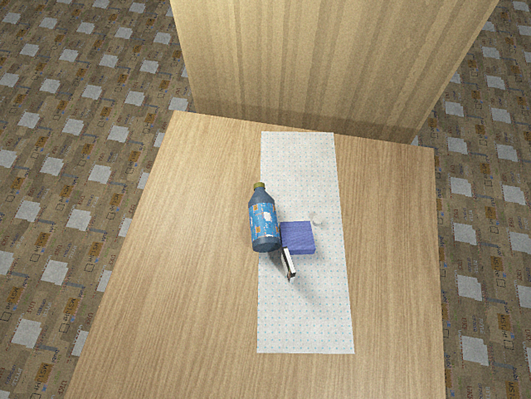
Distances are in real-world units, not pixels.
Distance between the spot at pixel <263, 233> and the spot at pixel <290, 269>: 107 mm
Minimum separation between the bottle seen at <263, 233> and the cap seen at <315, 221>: 91 mm
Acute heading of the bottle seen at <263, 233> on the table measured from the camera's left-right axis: 83 degrees
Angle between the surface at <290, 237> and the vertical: 68 degrees
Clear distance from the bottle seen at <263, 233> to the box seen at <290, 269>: 19 mm
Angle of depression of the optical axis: 62 degrees
